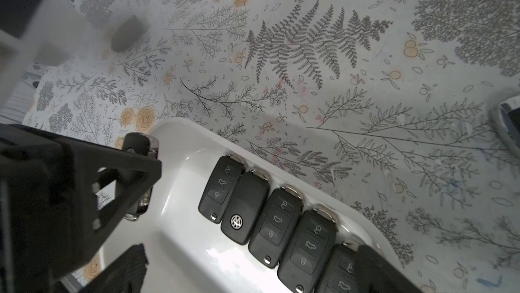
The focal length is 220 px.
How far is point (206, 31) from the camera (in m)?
0.310
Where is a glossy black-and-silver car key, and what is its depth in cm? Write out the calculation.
Pixel: (227, 171)
Endpoints: (207, 183), (231, 194)
Apparent span = sqrt((231 - 207)^2 + (194 - 183)^2) = 26 px
Actual span ≈ 2.9 cm
Distance from the camera = focal length * actual span / apparent span = 220 * 2.9 / 26 = 24.5 cm
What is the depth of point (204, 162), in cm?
26.2
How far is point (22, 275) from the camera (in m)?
0.090
